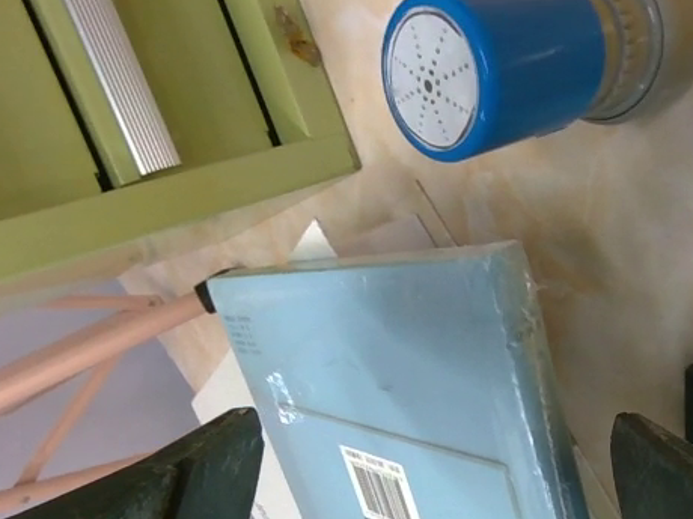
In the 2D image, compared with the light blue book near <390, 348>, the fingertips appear lower.
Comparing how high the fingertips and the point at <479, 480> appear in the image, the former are higher.
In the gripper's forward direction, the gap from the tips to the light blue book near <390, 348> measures 23 millimeters.
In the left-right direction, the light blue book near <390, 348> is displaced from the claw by 10 millimeters to the left.
